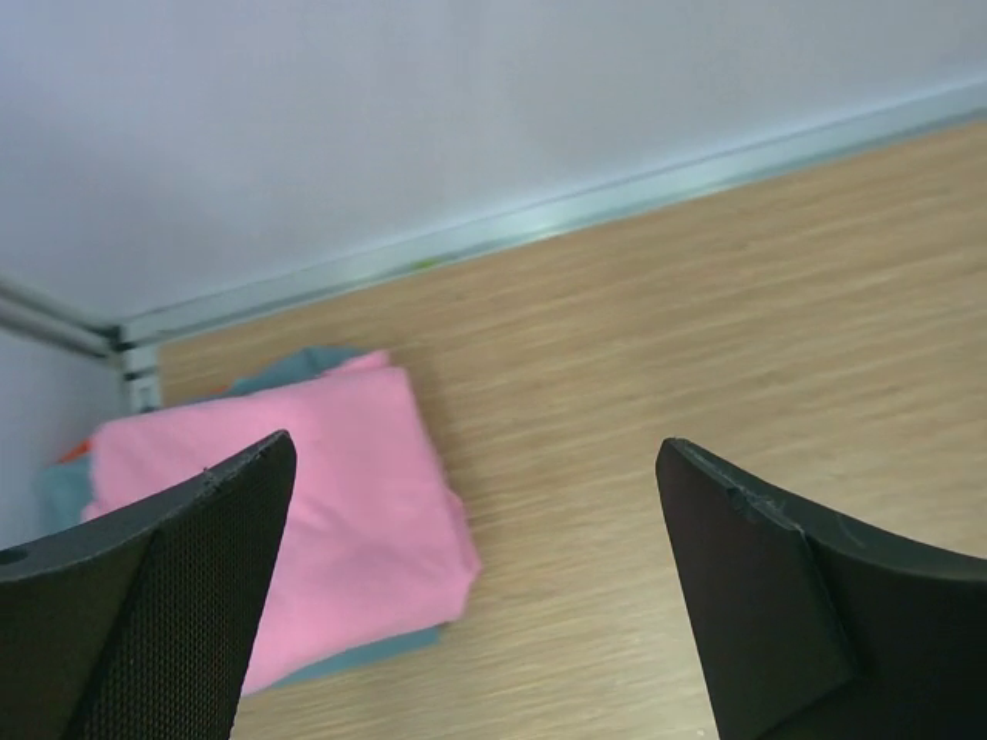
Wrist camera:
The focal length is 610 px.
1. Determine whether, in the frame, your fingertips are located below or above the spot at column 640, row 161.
Below
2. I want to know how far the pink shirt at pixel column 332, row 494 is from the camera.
~401 millimetres
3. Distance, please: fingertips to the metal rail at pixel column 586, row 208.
~407 millimetres
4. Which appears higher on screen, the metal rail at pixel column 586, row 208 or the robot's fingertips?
The metal rail at pixel column 586, row 208
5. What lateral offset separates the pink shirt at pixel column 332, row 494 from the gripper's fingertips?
Left by 104 millimetres
